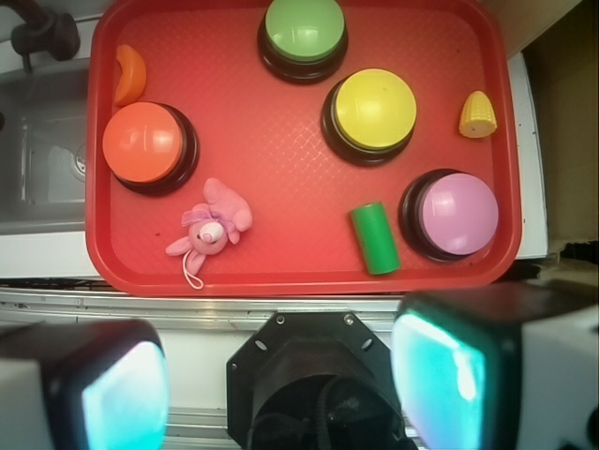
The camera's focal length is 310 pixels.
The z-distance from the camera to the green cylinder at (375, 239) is 27.8cm.
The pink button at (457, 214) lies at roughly 27.0cm from the camera.
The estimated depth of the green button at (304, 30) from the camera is 27.9cm.
